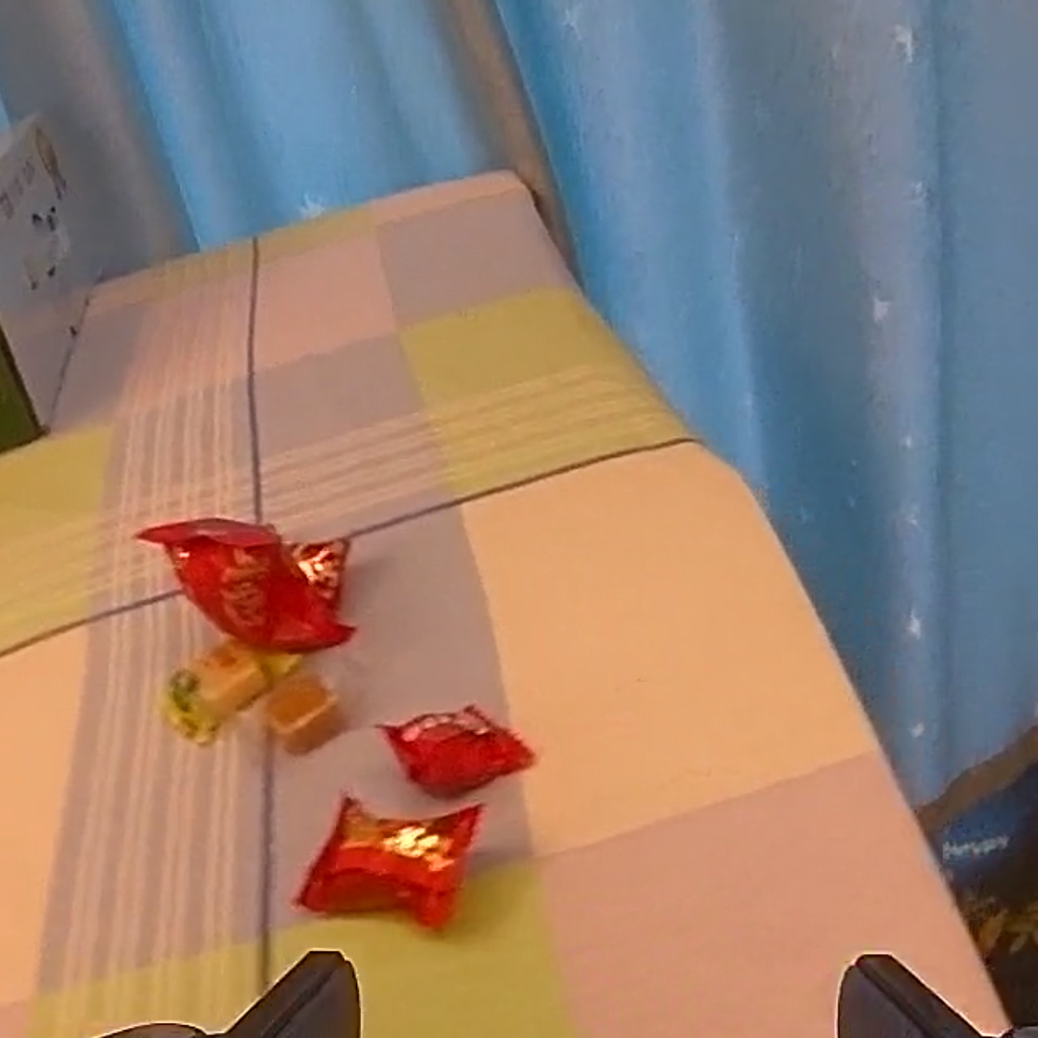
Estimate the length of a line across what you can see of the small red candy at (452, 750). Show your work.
Real size ≈ 3.4 cm
Edges: (401, 768), (514, 730)
Apparent size = sqrt((514 - 401)^2 + (768 - 730)^2) = 119 px
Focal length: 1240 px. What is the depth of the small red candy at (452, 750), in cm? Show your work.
Distance = focal length * real size / apparent size = 1240 * 3.4 / 119 = 35.4 cm
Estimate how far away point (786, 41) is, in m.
0.730
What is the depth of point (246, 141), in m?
0.816
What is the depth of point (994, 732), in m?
1.173
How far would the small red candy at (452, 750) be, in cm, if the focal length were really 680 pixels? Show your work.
Distance = focal length * real size / apparent size = 680 * 3.4 / 119 = 19.4 cm
